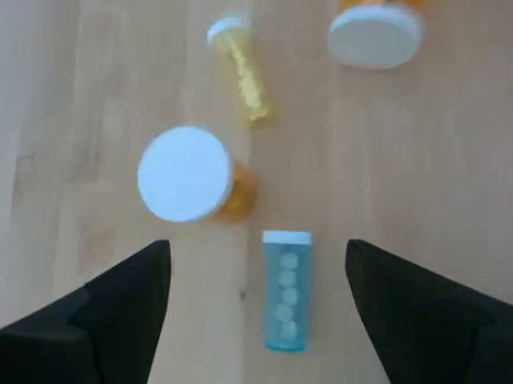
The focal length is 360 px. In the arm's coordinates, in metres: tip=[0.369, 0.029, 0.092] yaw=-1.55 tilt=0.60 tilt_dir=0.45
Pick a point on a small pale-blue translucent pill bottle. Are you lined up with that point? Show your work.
Small pale-blue translucent pill bottle: pixel (287, 243)
Spot straight below the gripper: (290, 261)
Offset right in the image ≈ -0.002 m
Offset up in the image ≈ 0.009 m
Image right, in the arm's axes = (cos(yaw), sin(yaw)) = (cos(-1.55), sin(-1.55)) = (0.021, -1.000)
Image up, in the arm's axes = (-sin(yaw), cos(yaw)) = (1.000, 0.021)
Move = offset right × image right + offset up × image up = -0.002 × (0.021, -1.000) + 0.009 × (1.000, 0.021) = (0.009, 0.002) m
Goal = tip + move = (0.369, 0.029) + (0.009, 0.002) = (0.378, 0.031) m
Length of the move = √(0.009² + 0.002²) = 0.009 m
Lined up (within 0.02 m)? 0.009 < 0.02, so yes
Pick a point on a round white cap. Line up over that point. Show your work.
Round white cap: pixel (184, 177)
Spot straight below the gripper: (290, 261)
Offset right in the image ≈ -0.041 m
Offset up in the image ≈ 0.036 m
Image right, in the arm's axes = (cos(yaw), sin(yaw)) = (cos(-1.55), sin(-1.55)) = (0.021, -1.000)
Image up, in the arm's axes = (-sin(yaw), cos(yaw)) = (1.000, 0.021)
Move = offset right × image right + offset up × image up = -0.041 × (0.021, -1.000) + 0.036 × (1.000, 0.021) = (0.035, 0.042) m
Goal = tip + move = (0.369, 0.029) + (0.035, 0.042) = (0.404, 0.071) m
Length of the move = √(0.035² + 0.042²) = 0.055 m
Already lined up (within 0.02 m)? 0.055 ≥ 0.02, so no
